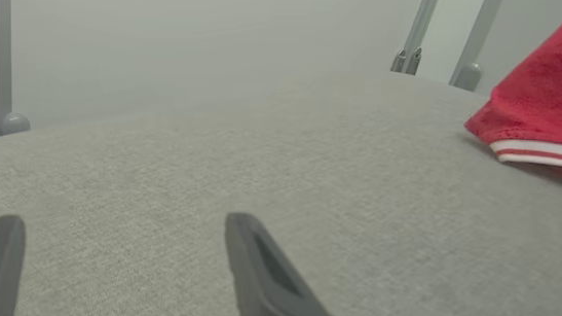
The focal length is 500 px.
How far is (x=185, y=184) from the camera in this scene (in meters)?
0.257

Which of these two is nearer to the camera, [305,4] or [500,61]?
[305,4]

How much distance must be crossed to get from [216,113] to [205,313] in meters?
0.213

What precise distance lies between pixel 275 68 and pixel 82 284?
803 millimetres

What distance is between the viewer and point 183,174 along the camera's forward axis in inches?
10.55

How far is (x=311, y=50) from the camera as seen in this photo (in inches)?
39.69

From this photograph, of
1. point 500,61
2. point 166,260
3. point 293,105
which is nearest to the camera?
point 166,260

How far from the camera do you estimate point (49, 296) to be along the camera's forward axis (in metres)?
0.160

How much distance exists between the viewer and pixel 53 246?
0.606 feet

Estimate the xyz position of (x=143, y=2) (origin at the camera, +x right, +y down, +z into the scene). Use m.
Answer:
(-0.179, -0.207, 0.654)

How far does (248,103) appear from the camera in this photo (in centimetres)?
40.2

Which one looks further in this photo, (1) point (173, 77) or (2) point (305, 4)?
(2) point (305, 4)

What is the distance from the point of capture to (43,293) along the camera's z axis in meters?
0.161

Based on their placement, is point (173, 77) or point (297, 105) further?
point (173, 77)

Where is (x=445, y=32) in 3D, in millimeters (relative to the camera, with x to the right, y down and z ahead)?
(352, -278, 1275)

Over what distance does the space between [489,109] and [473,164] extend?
3.6 cm

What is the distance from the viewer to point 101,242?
19.5 cm

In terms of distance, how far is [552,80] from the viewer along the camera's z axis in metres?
0.361

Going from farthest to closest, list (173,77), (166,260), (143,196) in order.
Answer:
(173,77), (143,196), (166,260)

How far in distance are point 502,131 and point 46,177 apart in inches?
11.27

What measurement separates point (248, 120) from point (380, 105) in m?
0.128

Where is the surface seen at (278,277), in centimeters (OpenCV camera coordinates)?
(0.0, 2.2, 9.4)

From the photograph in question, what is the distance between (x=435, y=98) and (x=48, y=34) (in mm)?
420
